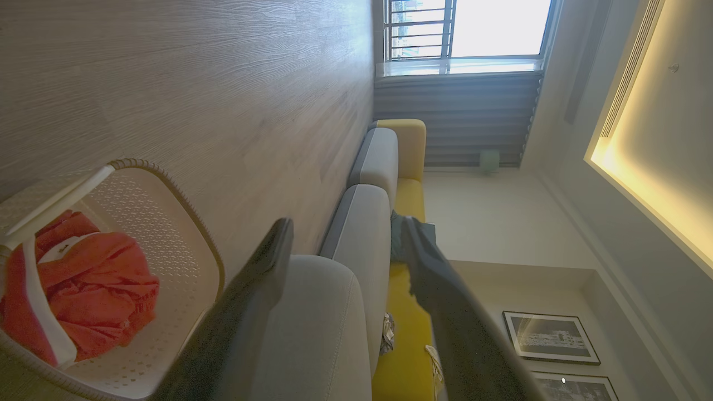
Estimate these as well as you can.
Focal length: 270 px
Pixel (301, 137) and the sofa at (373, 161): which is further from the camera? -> I'd go with the sofa at (373, 161).
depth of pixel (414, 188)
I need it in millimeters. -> Pixel (414, 188) sits about 2888mm away.
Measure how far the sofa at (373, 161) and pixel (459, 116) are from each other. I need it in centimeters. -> I'd say 181.8cm.
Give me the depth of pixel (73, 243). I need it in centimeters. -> It's roughly 31.6cm from the lens.
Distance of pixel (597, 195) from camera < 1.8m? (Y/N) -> N
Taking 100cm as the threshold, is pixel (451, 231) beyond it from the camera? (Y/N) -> Y
